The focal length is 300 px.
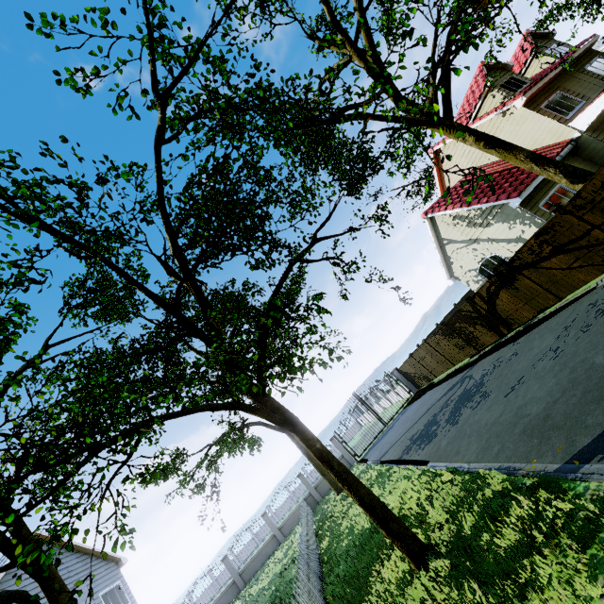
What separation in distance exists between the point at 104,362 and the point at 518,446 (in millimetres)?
8736

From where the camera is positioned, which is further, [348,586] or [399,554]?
[348,586]

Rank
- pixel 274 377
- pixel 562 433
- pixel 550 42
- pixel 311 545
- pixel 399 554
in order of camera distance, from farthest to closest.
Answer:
pixel 550 42, pixel 311 545, pixel 399 554, pixel 562 433, pixel 274 377

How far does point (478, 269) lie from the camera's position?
16703 mm

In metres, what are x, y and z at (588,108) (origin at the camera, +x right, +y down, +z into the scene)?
(12.53, -8.48, 13.21)

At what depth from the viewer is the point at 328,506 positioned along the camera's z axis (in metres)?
17.0

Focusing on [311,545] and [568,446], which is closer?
[568,446]

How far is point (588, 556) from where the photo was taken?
3166mm

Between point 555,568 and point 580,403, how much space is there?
3095 mm

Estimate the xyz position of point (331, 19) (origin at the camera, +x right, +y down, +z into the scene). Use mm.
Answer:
(1061, -10083, 10773)

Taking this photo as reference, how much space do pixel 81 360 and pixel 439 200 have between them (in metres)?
17.7

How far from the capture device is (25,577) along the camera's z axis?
523 inches

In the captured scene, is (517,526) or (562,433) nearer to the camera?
(517,526)

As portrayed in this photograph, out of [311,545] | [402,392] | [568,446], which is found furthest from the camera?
[402,392]

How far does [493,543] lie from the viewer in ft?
13.8

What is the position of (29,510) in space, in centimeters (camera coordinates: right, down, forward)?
(-377, 288, 418)

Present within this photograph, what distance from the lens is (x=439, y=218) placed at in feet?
54.1

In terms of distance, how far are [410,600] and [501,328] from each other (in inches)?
478

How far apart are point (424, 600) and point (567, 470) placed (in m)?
2.89

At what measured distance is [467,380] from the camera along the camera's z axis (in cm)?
1323

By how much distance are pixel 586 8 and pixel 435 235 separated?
14.5m

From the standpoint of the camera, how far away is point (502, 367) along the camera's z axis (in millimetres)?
10531

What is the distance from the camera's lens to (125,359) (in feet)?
25.0
